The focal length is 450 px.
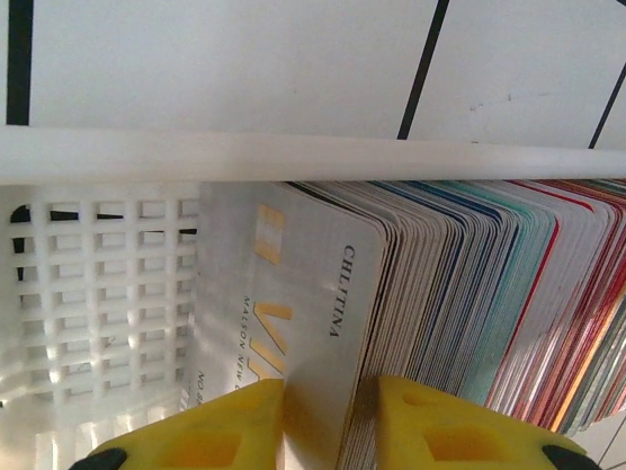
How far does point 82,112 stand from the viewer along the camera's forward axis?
0.318ft

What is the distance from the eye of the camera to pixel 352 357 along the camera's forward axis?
79 mm

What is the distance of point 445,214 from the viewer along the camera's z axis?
0.083 meters

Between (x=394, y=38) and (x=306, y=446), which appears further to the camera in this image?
(x=394, y=38)

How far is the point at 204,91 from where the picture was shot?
0.107 meters

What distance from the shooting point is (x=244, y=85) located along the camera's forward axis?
0.110 m

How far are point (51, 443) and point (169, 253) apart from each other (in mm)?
66

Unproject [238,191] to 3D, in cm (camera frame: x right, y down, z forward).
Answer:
(-1.7, -1.0, 9.9)

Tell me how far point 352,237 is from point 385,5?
0.256 ft

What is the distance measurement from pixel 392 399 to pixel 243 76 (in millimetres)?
81

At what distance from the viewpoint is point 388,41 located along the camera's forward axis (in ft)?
0.405

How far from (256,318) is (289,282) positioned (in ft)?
0.058

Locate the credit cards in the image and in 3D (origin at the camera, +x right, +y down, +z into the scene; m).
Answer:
[466, 300], at (0.031, 0.013, 0.089)

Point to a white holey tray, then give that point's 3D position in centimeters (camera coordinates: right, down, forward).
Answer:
[95, 300], at (-5.6, 1.7, 11.4)

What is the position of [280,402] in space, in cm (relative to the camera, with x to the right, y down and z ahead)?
(-0.6, 3.1, 8.1)

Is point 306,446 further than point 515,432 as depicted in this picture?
Yes

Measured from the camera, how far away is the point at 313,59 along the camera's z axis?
0.116 m

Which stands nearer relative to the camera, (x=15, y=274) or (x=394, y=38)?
(x=15, y=274)

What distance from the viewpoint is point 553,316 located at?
0.109 m
